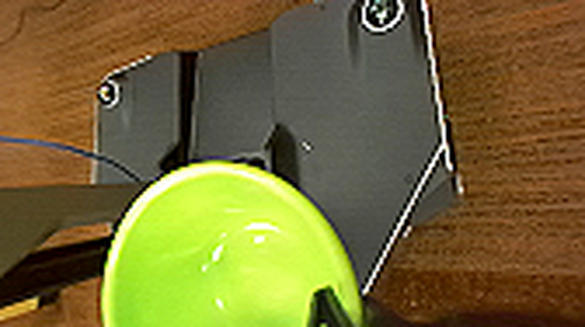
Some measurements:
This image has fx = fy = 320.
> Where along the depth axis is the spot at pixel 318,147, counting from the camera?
44.5 cm.
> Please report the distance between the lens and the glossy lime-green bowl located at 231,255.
15.7 cm.
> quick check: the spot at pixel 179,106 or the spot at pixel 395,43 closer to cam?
The spot at pixel 395,43.
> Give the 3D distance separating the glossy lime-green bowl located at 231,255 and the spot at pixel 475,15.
61.7 cm.
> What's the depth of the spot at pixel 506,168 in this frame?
54.1 cm.
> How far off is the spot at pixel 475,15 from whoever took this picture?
55.6 cm.
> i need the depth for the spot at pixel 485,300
58.2 cm.
